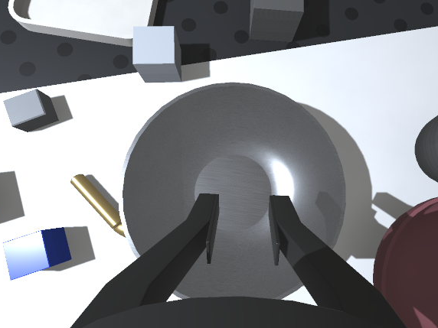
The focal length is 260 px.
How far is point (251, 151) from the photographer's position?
254 mm

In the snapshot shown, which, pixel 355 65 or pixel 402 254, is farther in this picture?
pixel 355 65

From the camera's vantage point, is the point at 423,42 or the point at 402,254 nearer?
the point at 402,254

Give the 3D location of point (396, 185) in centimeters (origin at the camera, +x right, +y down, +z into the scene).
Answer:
(18.2, 2.2, 24.9)

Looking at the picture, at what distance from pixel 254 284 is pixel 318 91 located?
0.652 ft

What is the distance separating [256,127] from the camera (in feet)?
0.797

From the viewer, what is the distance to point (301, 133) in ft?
0.732

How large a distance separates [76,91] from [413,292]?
37.9cm

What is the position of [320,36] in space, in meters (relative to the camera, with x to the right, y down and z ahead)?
(0.113, -0.140, 0.277)

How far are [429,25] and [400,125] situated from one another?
126 millimetres

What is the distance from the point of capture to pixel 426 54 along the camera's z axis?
26.9 centimetres

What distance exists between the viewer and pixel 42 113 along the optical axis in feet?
0.818

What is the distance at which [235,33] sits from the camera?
28.0 centimetres

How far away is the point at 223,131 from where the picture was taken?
24.9 cm

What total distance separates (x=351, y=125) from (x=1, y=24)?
0.372 meters

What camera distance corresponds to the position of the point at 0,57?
282 millimetres
